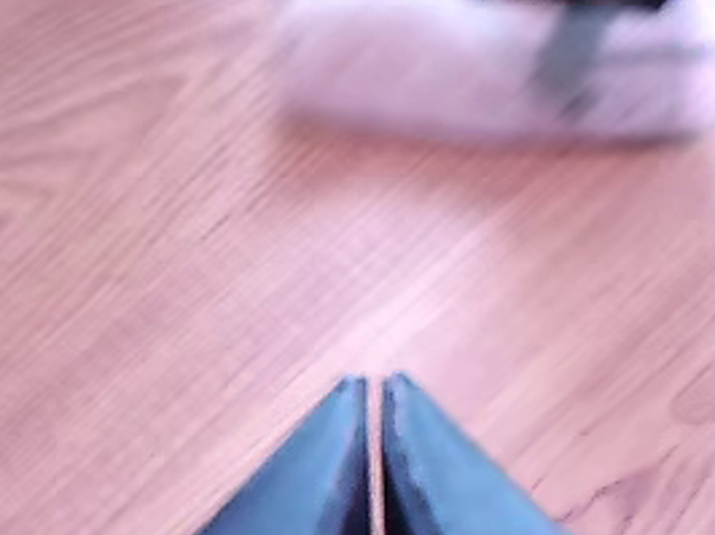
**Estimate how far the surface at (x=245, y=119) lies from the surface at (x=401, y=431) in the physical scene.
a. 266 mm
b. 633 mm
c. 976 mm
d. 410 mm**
a

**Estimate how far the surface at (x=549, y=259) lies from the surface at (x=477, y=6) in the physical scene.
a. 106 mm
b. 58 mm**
a

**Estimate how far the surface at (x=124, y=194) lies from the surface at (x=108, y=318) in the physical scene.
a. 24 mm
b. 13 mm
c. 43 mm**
c

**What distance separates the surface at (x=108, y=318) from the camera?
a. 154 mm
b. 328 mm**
b

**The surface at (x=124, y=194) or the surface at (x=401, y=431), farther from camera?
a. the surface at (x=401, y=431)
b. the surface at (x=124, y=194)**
b

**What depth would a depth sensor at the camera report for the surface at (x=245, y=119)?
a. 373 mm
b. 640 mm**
a

